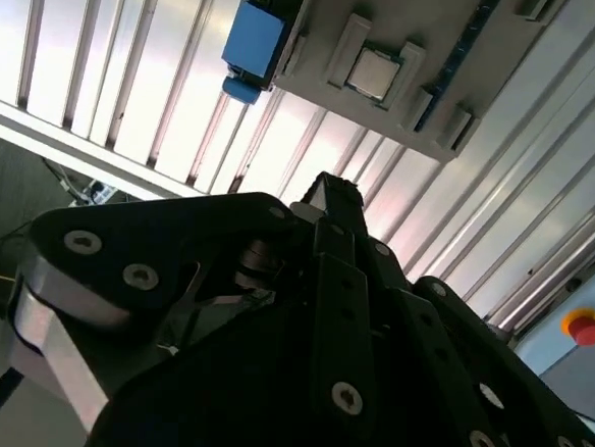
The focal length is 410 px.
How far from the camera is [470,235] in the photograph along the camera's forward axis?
40.4cm

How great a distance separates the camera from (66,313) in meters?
0.07

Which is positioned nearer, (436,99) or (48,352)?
(48,352)

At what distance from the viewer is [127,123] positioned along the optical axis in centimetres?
36.9

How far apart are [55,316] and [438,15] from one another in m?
0.33

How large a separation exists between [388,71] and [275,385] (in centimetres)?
29.5

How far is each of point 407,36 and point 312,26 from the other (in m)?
0.07

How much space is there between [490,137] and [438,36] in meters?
0.10

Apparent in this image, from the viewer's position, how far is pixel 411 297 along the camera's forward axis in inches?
3.98

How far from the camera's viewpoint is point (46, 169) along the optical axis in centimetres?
133.7

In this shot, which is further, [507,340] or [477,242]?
[507,340]

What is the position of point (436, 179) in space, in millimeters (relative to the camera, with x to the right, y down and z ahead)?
(131, -42, 377)

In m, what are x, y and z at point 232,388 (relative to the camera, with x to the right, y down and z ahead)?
(-0.010, 0.027, 0.065)

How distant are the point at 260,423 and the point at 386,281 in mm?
60

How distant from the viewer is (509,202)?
38.5 centimetres

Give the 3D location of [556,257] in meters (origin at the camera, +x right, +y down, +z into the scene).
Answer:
(0.270, 0.036, 0.411)

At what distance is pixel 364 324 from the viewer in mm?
84

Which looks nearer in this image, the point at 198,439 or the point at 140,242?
the point at 198,439

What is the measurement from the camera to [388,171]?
1.236 ft

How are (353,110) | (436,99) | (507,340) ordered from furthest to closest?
(507,340) → (353,110) → (436,99)

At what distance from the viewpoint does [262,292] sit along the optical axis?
0.363 ft

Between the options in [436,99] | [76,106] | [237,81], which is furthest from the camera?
[76,106]

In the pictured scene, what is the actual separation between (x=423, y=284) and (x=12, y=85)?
1.303 feet
